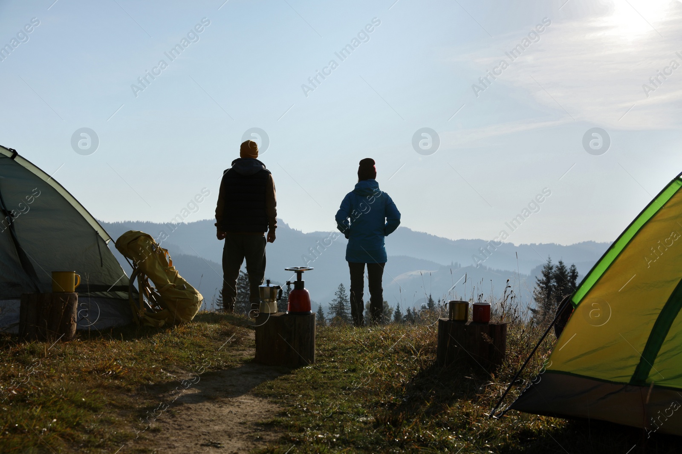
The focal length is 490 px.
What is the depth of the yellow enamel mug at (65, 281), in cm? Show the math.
Edges: (51, 281), (80, 281)
Physical size ≈ 32.0 cm
Apparent size = 80 − 51 = 29 px
Distance from the camera = focal length × physical size ÷ apparent size = 490 × 32.0 ÷ 29 = 540.7 cm
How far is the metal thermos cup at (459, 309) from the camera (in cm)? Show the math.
Edges: (458, 300), (458, 320)
Physical size ≈ 22.4 cm
Apparent size = 320 − 300 = 20 px
Distance from the camera = focal length × physical size ÷ apparent size = 490 × 22.4 ÷ 20 = 548.8 cm
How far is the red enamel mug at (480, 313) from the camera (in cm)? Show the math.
Edges: (481, 302), (481, 322)
Physical size ≈ 22.3 cm
Apparent size = 322 − 302 = 20 px
Distance from the camera = focal length × physical size ÷ apparent size = 490 × 22.3 ÷ 20 = 546.4 cm
